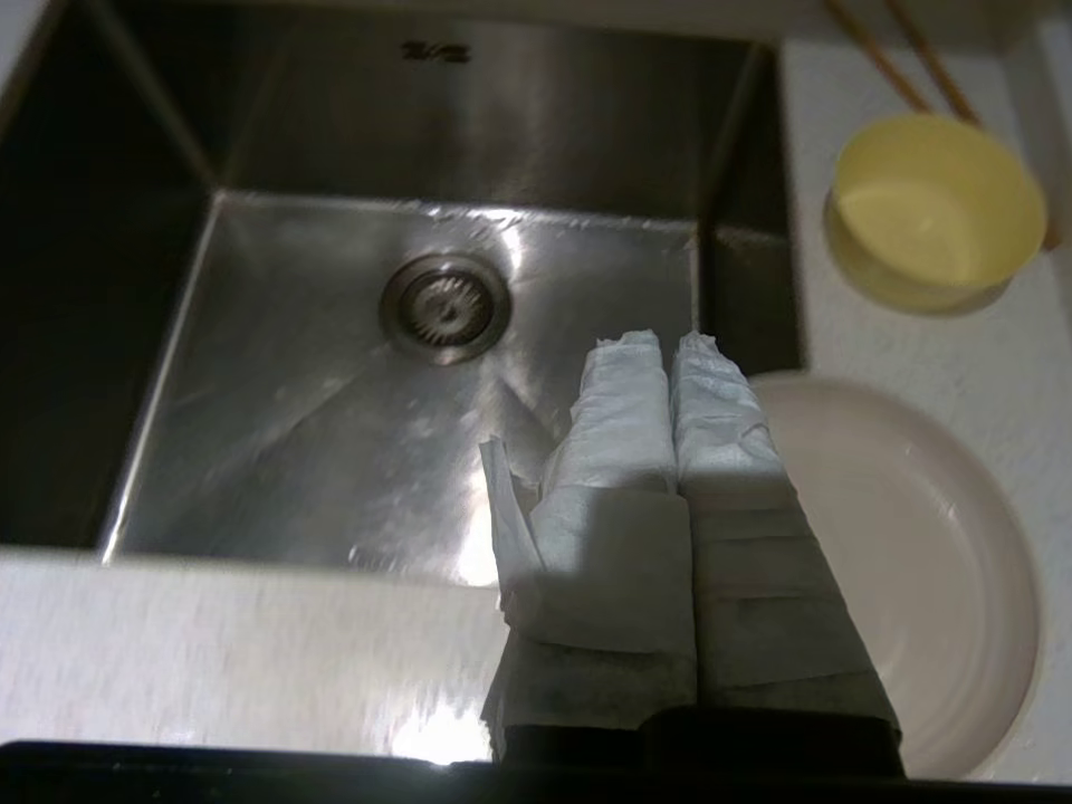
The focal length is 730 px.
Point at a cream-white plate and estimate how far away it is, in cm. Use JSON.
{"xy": [905, 504], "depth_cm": 35.2}
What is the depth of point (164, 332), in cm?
61.6
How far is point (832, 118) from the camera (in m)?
0.48
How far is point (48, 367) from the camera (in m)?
0.49
